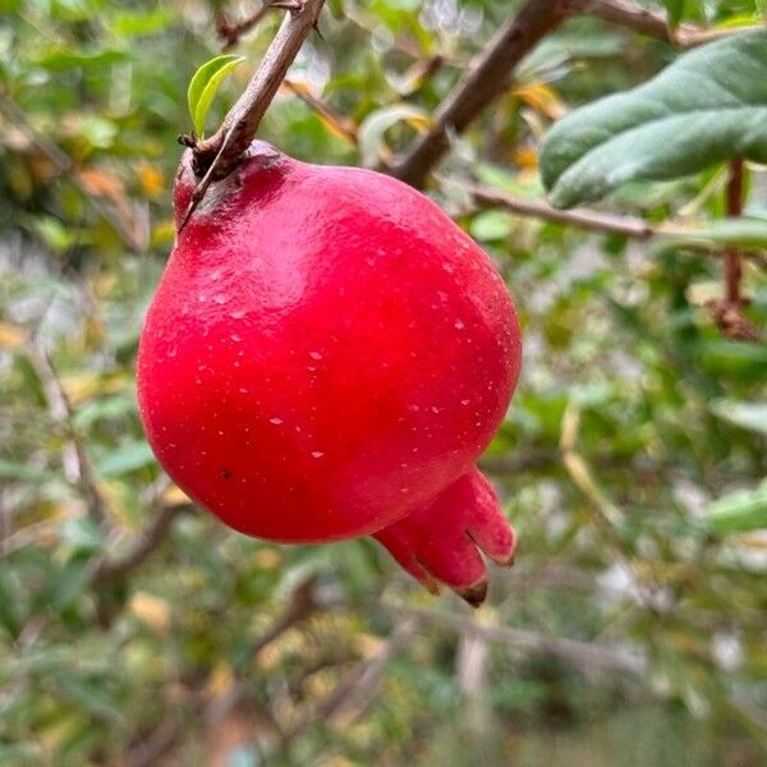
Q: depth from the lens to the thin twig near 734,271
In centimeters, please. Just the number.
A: 35.5
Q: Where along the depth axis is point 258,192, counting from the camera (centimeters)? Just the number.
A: 24.3
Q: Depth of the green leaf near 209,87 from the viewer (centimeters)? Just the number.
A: 24.7
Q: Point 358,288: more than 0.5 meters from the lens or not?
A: No
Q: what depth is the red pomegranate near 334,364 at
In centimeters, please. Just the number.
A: 23.1
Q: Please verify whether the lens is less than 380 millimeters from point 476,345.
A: Yes
